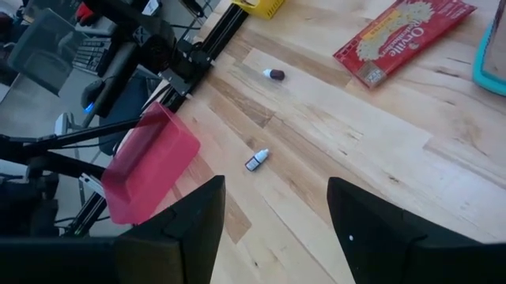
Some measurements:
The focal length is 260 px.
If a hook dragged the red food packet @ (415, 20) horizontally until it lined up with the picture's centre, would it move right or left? left
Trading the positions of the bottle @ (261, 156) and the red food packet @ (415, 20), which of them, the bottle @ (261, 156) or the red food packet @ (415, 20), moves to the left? the red food packet
